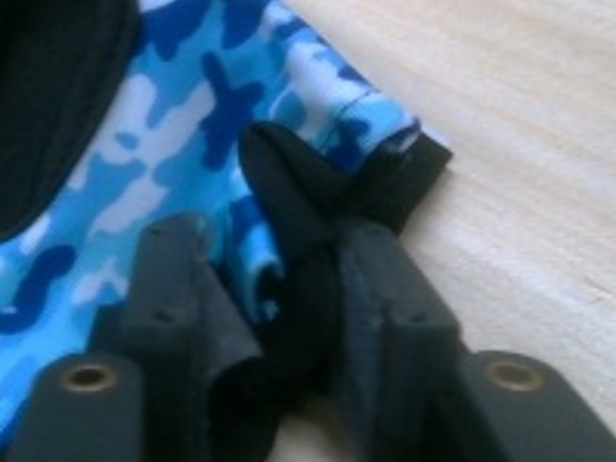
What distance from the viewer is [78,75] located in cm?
11.4

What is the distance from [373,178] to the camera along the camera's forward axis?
9.4cm

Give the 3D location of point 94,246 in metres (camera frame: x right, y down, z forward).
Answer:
(-0.039, 0.003, 0.119)

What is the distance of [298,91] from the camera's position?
0.315 ft

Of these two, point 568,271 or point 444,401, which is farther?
point 568,271

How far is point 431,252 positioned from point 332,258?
0.031 meters

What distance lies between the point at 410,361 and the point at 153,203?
0.210 feet

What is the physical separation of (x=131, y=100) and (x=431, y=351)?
74mm

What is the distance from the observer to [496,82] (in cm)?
12.6

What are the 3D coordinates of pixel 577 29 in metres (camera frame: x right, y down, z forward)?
(0.047, -0.036, 0.128)

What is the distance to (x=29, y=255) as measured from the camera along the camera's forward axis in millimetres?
119

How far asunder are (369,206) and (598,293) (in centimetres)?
4.0

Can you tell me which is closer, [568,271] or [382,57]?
[568,271]

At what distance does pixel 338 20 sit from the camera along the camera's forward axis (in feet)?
0.453

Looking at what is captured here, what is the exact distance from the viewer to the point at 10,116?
11.6 cm

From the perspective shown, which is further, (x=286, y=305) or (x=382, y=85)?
(x=382, y=85)

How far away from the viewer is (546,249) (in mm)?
113

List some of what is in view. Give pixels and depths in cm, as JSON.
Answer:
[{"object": "glove", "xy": [270, 271], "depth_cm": 8.8}]
